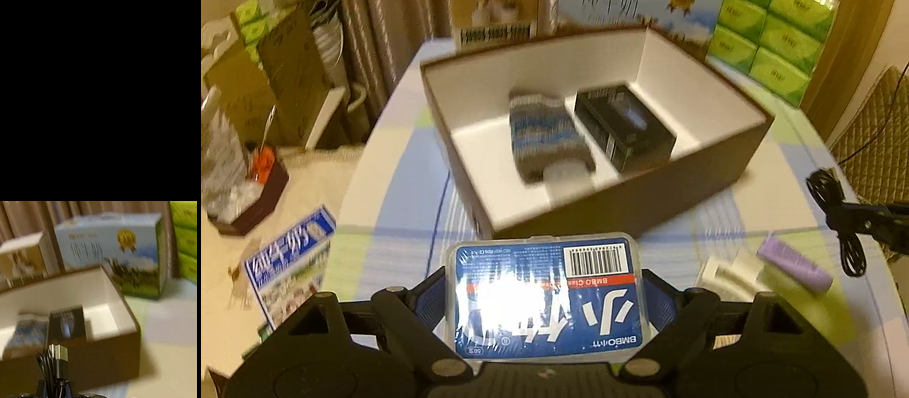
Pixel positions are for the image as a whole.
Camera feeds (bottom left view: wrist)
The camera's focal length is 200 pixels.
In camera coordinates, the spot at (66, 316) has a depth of 17.4 inches.
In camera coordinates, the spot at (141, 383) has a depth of 12.8 inches.
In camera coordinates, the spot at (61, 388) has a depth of 4.5 inches.
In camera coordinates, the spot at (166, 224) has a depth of 48.9 inches.
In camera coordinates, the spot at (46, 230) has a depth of 56.9 inches.
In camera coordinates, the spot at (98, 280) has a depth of 19.4 inches.
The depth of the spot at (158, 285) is 19.4 inches.
